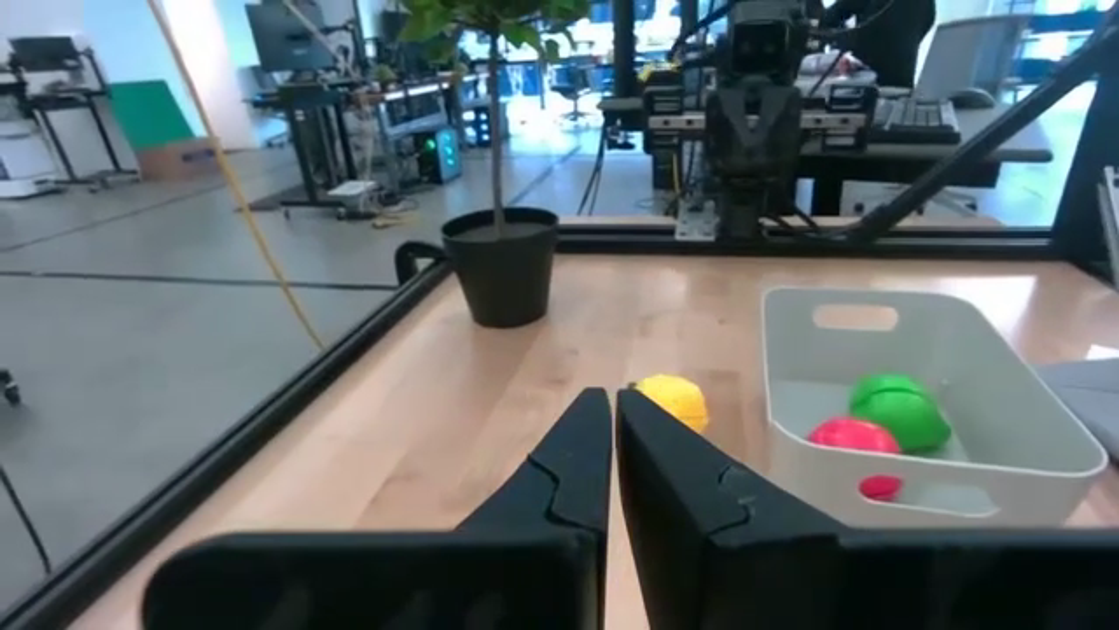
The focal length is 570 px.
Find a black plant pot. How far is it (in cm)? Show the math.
Location: (502, 268)
Opposite edges: (453, 267), (551, 267)
Size in the image = 551 − 453 = 98 px
Actual size ≈ 9.5 cm
Depth = focal length × actual size ÷ size in the image = 570 × 9.5 ÷ 98 = 55.3 cm
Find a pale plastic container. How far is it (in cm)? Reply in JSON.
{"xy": [962, 356], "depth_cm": 39.2}
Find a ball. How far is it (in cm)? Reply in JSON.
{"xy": [892, 399], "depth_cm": 34.9}
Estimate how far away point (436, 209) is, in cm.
443.2
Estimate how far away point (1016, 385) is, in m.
0.325
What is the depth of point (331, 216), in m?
4.487
